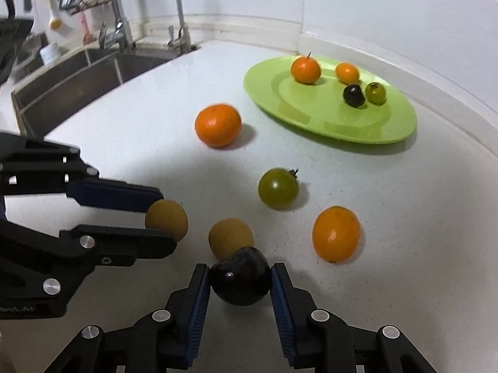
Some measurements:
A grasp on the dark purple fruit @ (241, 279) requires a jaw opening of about three centimetres.
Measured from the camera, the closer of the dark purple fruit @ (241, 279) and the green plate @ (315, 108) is the dark purple fruit.
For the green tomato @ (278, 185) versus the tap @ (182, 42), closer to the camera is the green tomato.
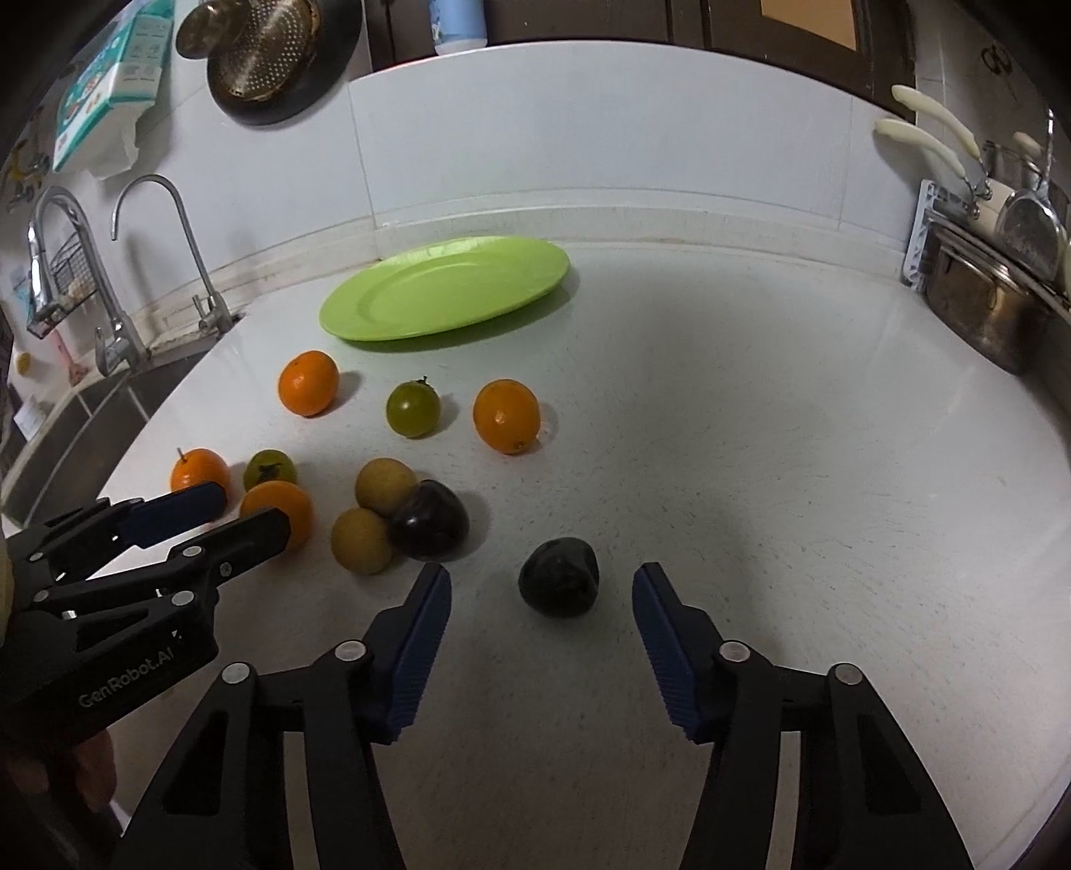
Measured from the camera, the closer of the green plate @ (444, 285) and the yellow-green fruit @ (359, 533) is the yellow-green fruit.
